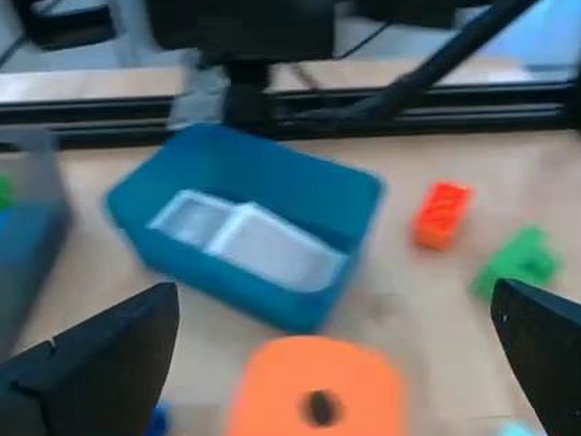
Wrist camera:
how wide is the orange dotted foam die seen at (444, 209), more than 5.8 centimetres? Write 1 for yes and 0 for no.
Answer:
0
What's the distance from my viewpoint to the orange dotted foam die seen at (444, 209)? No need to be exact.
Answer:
approx. 39 centimetres
